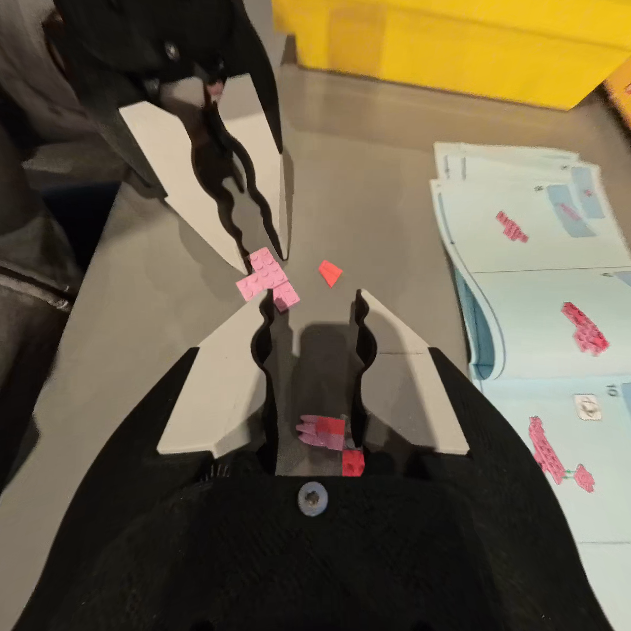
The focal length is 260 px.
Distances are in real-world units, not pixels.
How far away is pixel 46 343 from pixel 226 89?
19.1 cm

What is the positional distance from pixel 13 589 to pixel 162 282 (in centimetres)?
17.6

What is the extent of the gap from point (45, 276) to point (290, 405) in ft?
0.594

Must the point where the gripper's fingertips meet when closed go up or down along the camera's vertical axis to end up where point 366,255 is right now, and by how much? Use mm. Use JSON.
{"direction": "up", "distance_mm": 31}

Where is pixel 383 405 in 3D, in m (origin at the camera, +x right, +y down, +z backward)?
(0.019, 0.025, -0.073)

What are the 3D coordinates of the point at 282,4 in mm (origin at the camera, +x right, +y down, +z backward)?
(-26, -242, -206)

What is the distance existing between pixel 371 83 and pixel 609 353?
0.934 ft

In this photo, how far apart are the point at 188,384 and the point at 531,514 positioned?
0.086m

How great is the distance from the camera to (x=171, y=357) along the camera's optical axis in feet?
0.559

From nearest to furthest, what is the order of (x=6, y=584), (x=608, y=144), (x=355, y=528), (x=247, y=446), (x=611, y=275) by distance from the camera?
(x=355, y=528)
(x=247, y=446)
(x=6, y=584)
(x=611, y=275)
(x=608, y=144)

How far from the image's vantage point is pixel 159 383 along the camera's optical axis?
80mm

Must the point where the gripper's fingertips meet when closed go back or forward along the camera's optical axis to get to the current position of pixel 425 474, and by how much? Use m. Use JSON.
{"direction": "back", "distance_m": 0.094}

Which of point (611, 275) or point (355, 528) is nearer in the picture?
point (355, 528)

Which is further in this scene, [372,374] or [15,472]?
[15,472]

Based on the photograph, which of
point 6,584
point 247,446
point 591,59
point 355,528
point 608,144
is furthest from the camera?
point 608,144

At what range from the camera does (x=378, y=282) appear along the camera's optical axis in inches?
7.60

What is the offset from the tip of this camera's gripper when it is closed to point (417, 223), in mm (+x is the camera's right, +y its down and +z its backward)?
(81, -59, -56)

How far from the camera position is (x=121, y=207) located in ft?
0.651

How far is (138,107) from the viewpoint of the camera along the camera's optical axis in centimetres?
12.8

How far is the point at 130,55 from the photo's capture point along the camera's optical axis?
119 millimetres

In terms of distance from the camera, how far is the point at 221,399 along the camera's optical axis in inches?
2.94

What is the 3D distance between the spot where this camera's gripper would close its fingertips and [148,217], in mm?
145

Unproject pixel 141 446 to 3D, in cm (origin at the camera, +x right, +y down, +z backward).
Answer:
(-4.1, 3.1, -6.3)

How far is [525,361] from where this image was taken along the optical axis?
15.4 centimetres

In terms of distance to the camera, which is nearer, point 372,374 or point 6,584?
point 372,374

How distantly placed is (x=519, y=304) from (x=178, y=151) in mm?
215

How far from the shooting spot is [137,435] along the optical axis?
0.215 feet
